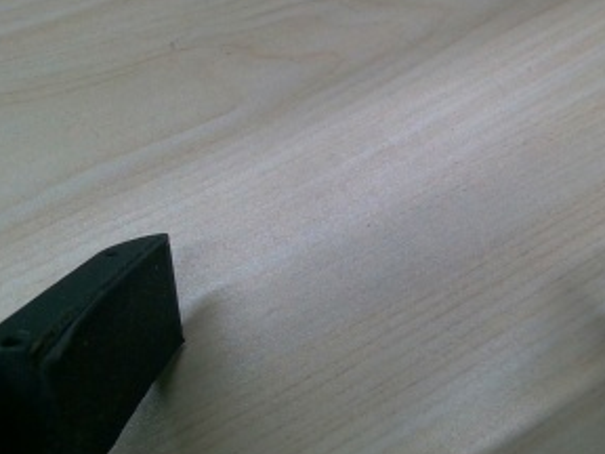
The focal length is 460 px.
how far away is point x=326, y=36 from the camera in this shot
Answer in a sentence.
Point x=326, y=36 is at a depth of 13.7 centimetres.

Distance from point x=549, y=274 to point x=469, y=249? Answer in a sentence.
The segment joining point x=469, y=249 and point x=549, y=274 has a length of 1.9 centimetres.

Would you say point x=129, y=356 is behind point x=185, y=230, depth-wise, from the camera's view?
no

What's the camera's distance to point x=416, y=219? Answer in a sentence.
The estimated depth of point x=416, y=219 from the camera is 10.9 centimetres.

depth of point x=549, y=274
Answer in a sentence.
Seen from the camera, point x=549, y=274 lies at a depth of 9.9 centimetres.

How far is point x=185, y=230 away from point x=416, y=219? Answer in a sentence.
The distance of point x=185, y=230 from point x=416, y=219 is about 5.6 centimetres.

